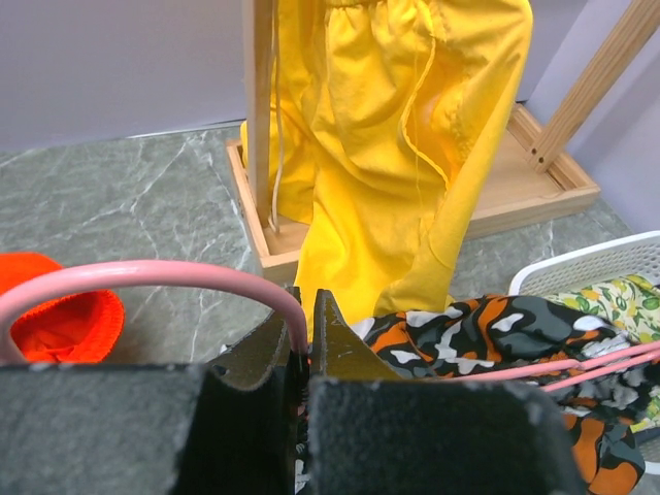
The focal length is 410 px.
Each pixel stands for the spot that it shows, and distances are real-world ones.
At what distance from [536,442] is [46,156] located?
756mm

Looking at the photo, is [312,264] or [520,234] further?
[520,234]

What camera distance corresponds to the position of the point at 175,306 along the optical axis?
19.68 inches

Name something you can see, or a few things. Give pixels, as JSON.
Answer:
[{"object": "thin pink wire hanger", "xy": [155, 276]}]

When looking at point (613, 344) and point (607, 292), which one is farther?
point (607, 292)

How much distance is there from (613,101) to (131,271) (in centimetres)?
88.3

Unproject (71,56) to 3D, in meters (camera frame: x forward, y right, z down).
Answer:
(0.546, -0.352, -0.266)

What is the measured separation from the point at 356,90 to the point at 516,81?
0.140m

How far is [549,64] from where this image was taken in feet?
2.692

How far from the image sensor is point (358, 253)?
0.516 m

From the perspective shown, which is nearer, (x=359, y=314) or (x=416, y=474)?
(x=416, y=474)

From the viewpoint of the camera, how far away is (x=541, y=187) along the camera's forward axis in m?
0.708

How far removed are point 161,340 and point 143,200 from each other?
22.6 centimetres

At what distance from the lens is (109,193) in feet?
1.931

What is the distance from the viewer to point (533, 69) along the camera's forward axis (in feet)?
2.707

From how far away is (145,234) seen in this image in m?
0.556

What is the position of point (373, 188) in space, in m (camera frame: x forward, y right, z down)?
(0.432, 0.048, -0.066)

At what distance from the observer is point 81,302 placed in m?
0.396
